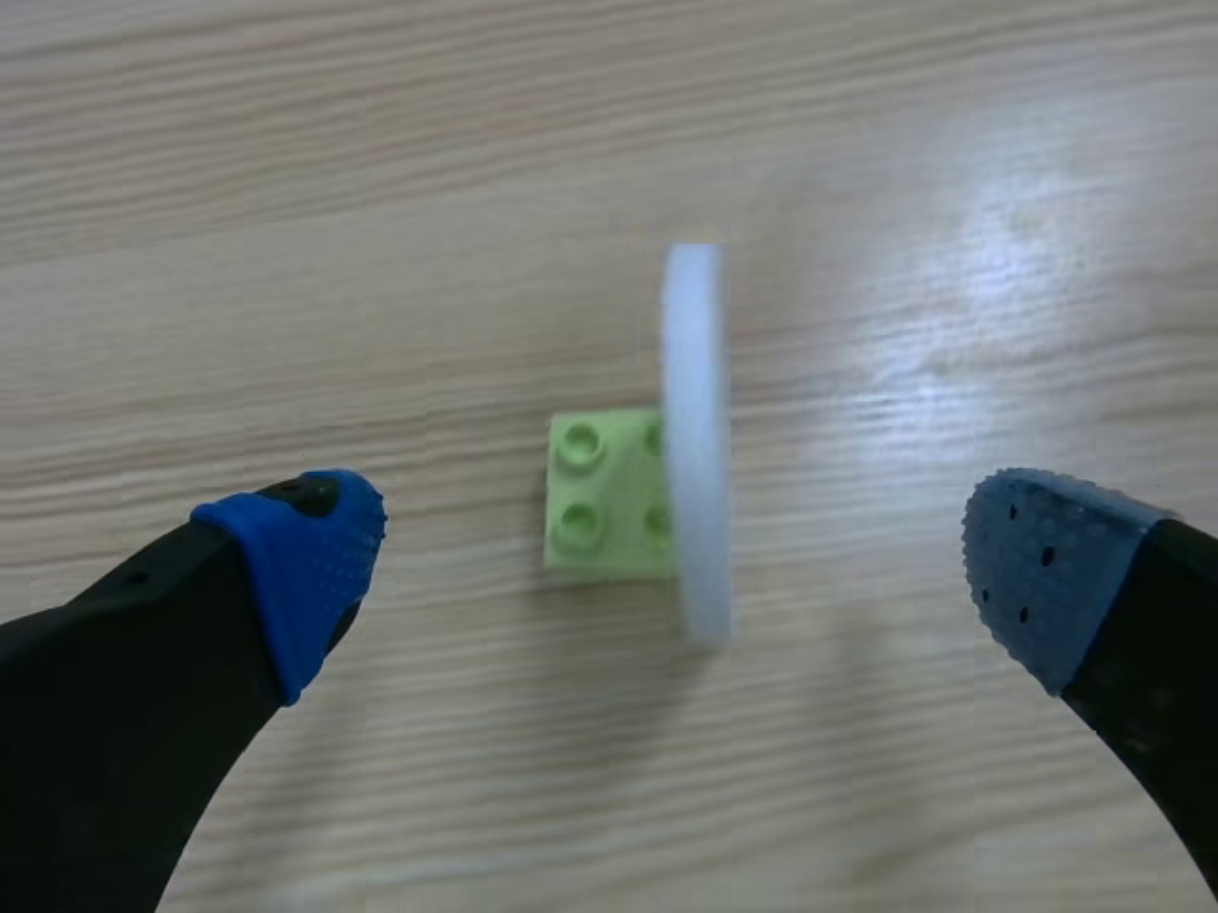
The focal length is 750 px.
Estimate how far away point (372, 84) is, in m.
0.221
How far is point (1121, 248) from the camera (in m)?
0.179
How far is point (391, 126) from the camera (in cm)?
21.6
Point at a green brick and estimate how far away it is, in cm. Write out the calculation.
Pixel: (606, 495)
Endpoints: (605, 412), (609, 579)
Size in pixels = √((609 − 605)² + (579 − 412)²) = 167 px
True size ≈ 3.7 cm
Distance = focal length × true size ÷ size in pixels = 750 × 3.7 ÷ 167 = 16.6 cm
